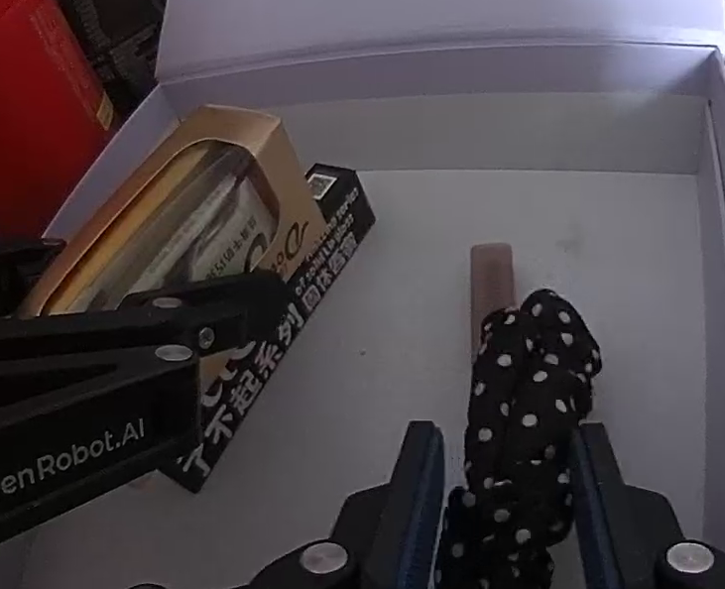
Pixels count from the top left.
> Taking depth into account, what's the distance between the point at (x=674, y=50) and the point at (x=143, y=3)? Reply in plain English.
Roughly 23.6 centimeters in a straight line.
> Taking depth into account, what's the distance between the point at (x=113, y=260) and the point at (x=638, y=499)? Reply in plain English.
Roughly 13.3 centimeters in a straight line.
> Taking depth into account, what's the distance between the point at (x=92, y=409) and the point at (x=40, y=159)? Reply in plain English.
Roughly 15.5 centimeters in a straight line.
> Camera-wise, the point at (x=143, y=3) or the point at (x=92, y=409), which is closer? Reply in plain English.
The point at (x=92, y=409) is the nearer one.
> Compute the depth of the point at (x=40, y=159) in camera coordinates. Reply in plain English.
Approximately 20.4 centimeters.
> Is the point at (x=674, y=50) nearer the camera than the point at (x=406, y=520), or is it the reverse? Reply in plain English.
The point at (x=406, y=520) is in front.
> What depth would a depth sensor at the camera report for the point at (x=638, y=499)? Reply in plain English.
Depth: 8.6 centimeters.
